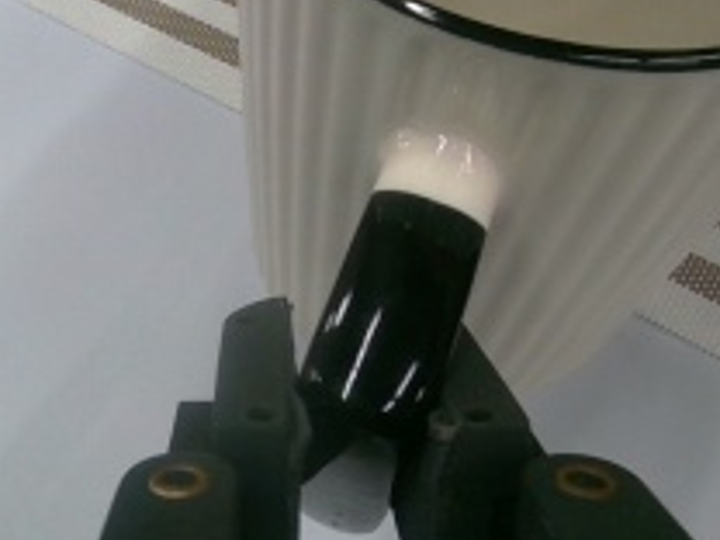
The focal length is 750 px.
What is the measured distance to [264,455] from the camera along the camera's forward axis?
2.56 inches

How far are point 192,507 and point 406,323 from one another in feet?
0.081

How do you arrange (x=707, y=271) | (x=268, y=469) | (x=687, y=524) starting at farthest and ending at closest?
1. (x=707, y=271)
2. (x=687, y=524)
3. (x=268, y=469)

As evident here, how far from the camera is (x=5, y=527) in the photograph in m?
0.179

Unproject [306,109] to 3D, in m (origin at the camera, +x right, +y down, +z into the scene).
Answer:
(-0.006, -0.018, 0.084)

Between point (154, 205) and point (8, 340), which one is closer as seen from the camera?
point (8, 340)

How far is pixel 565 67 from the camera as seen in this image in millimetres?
65

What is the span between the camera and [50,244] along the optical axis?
219 mm

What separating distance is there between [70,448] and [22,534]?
0.025m

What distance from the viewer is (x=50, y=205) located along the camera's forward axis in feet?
0.741

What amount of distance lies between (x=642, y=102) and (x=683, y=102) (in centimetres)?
1.3

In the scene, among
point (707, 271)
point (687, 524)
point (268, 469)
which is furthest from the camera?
point (707, 271)

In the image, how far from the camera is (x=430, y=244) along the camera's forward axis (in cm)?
7.1

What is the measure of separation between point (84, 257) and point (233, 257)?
0.045 metres

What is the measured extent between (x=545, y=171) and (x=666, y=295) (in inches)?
6.12

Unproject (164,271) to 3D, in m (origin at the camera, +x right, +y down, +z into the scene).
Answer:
(-0.057, 0.001, 0.216)

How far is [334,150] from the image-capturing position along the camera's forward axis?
8.6 cm

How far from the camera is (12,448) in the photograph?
0.619ft

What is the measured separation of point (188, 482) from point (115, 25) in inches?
9.31

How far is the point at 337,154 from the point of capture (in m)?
0.086

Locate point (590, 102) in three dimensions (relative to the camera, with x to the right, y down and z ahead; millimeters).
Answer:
(19, -14, 67)

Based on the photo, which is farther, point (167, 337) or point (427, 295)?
point (167, 337)

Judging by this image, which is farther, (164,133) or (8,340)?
(164,133)
